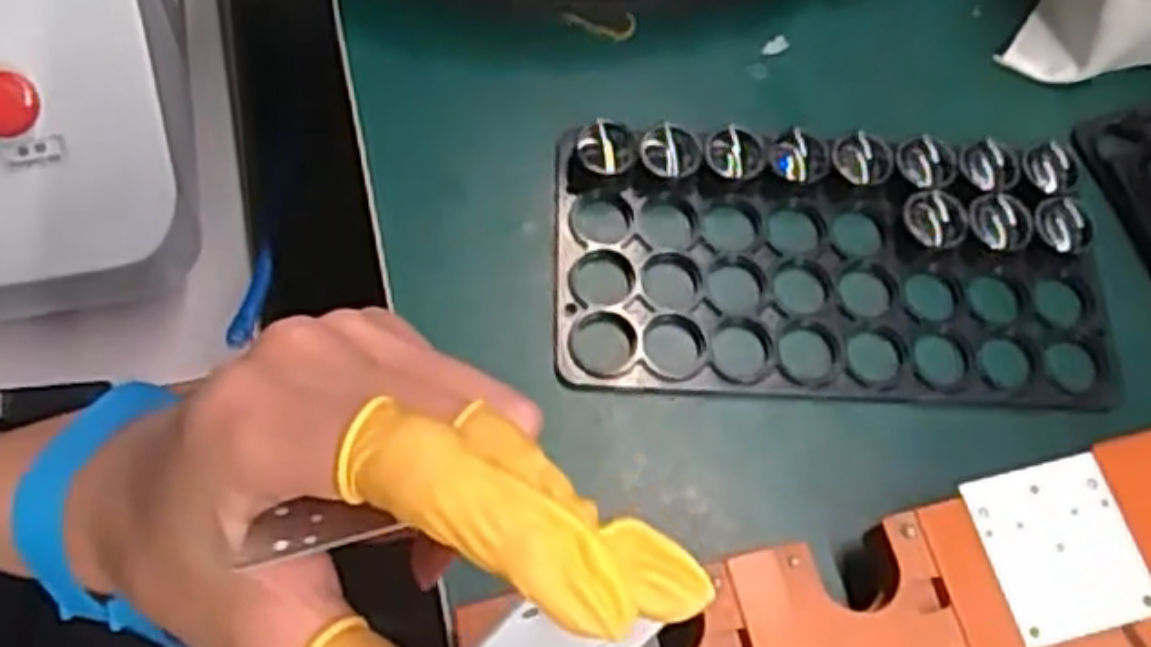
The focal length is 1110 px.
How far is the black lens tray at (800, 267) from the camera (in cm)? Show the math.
Edge pixels: (554, 252), (1098, 277)
True size: about 19.3 cm
Size in pixels = sqrt((1098 - 554)^2 + (277 - 252)^2) = 545 px
Depth = focal length * true size / size in pixels = 1110 * 19.3 / 545 = 39.3 cm
